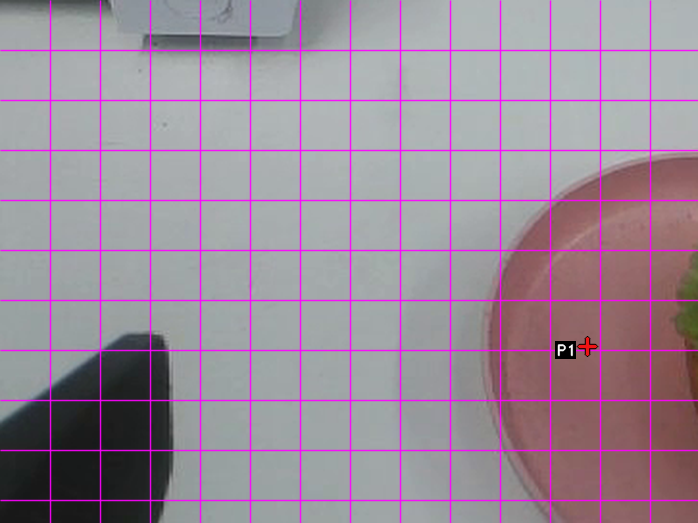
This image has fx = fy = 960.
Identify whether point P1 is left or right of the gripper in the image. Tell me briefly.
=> To center on point P1, the arm must translate right.
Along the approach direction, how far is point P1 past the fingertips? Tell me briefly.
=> The gripper's remaining advance to be level with point P1 is 0.246 meters.
